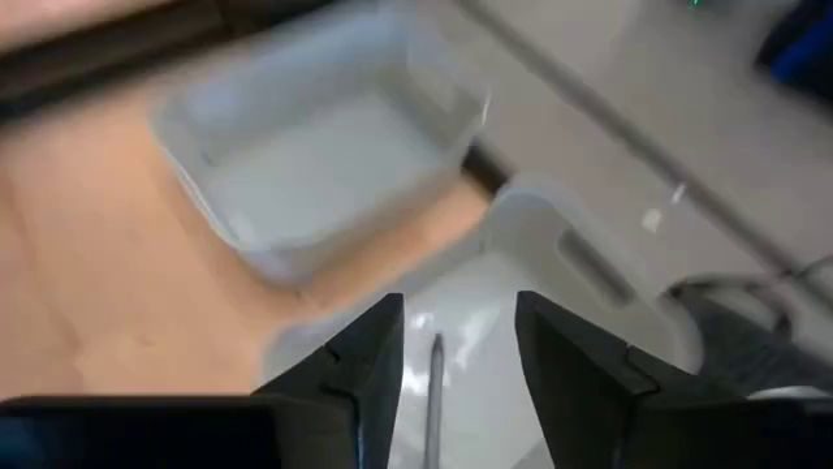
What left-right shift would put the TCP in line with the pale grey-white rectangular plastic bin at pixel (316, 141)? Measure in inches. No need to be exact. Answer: Something like 4 in to the left.
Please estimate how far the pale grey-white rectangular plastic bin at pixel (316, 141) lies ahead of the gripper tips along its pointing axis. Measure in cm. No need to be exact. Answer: 26 cm along the approach axis.
